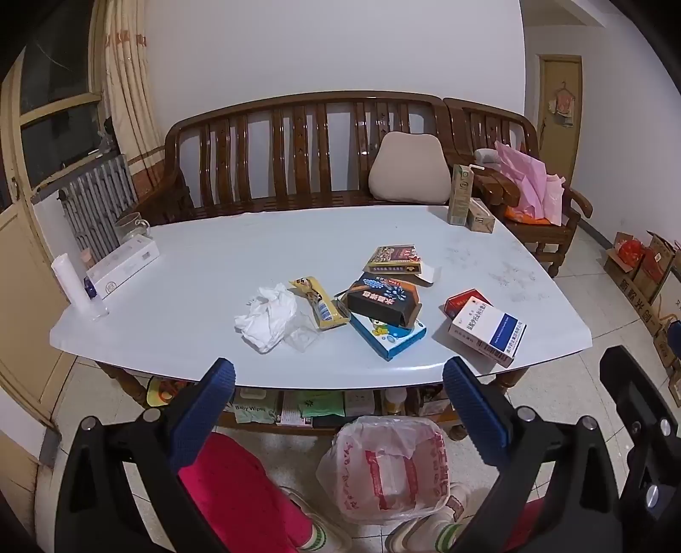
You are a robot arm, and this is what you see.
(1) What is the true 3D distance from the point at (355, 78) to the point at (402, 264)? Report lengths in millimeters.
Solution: Best guess: 1334 millimeters.
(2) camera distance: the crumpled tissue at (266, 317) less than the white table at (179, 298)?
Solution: yes
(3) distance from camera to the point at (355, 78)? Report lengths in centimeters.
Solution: Roughly 110.1 centimeters from the viewpoint.
